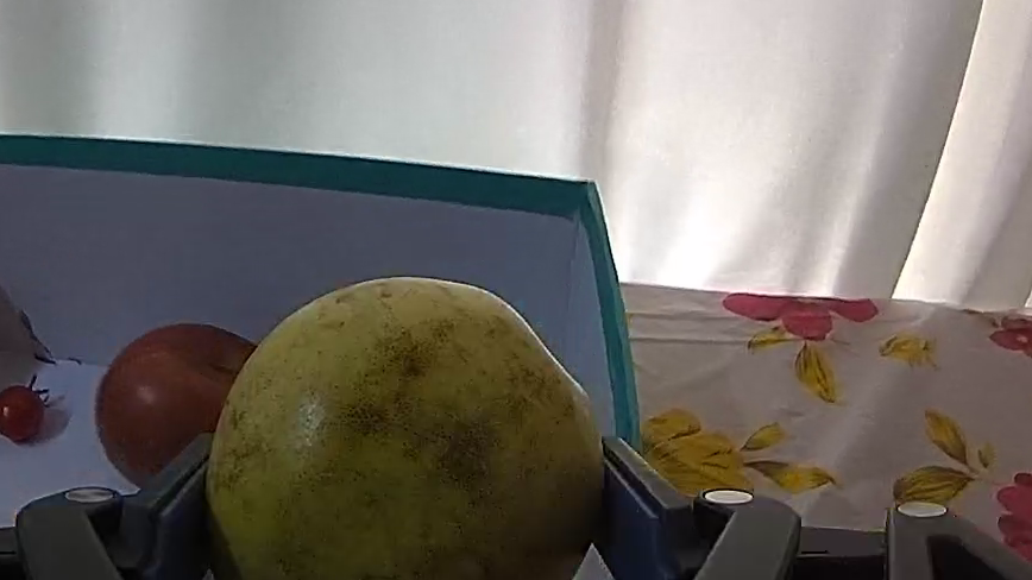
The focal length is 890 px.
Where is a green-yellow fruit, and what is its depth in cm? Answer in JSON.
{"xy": [400, 490], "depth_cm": 10.1}
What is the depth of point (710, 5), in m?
0.371
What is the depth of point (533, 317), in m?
0.324
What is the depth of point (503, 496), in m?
0.104
